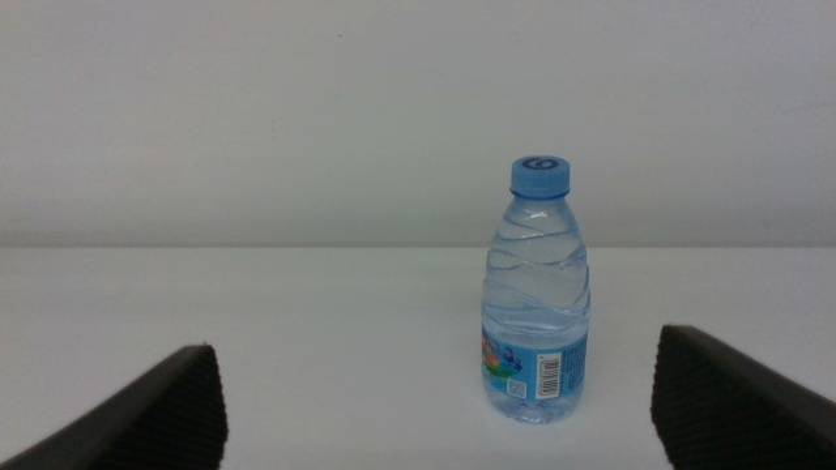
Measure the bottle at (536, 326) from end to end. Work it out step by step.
Real span: about 16.4 cm
Endpoints: (536, 157), (536, 422)
Span in the image = 422 - 157 = 265 px
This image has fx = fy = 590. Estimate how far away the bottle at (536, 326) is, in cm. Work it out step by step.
Distance from the camera = focal length * real span / span in the image = 590 * 16.4 / 265 = 36.5 cm
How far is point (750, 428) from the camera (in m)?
0.087
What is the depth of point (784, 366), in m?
0.430
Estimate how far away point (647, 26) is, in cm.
56.0
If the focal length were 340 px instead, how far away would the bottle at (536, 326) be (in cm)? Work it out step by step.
Distance from the camera = focal length * real span / span in the image = 340 * 16.4 / 265 = 21.0 cm
